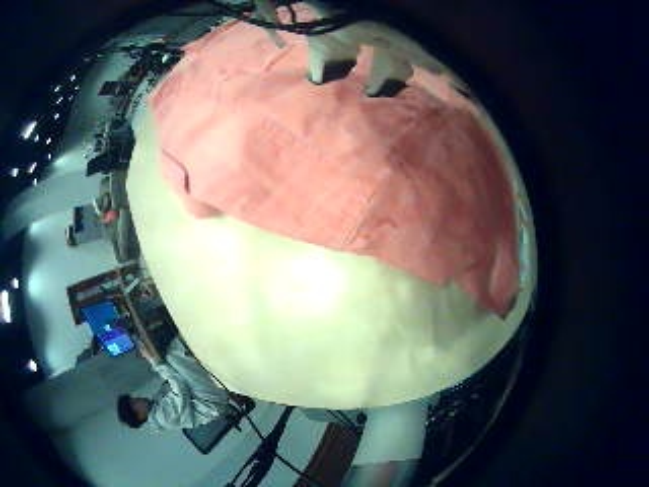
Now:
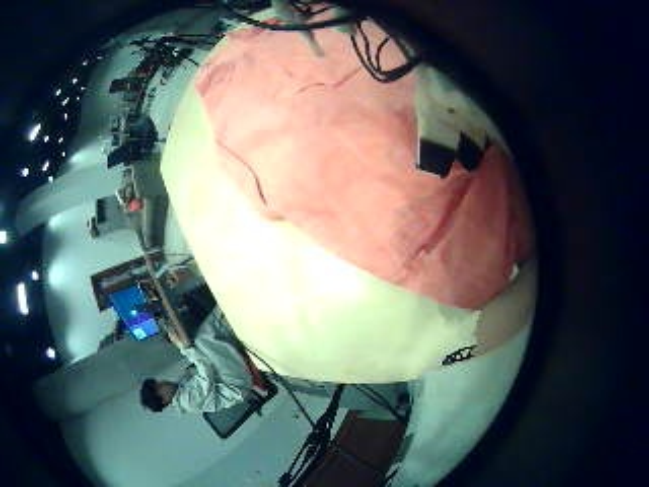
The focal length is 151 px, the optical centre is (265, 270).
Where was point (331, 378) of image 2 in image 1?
[277, 398]
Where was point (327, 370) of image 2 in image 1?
[271, 391]
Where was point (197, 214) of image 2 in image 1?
[150, 234]
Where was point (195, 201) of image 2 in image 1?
[148, 222]
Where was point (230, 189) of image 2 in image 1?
[169, 214]
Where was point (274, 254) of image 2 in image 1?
[205, 278]
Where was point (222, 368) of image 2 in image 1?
[195, 384]
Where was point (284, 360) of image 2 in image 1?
[234, 379]
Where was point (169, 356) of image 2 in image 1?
[145, 372]
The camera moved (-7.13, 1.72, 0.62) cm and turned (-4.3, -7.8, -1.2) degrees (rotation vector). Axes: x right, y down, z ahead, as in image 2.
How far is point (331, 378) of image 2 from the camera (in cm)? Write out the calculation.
Match in image 1: (277, 398)
Lens distortion: too large to triangulate
Estimated depth: about 22.1 cm
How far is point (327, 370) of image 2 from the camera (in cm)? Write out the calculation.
Match in image 1: (271, 391)
Lens distortion: too large to triangulate
Estimated depth: about 22.1 cm
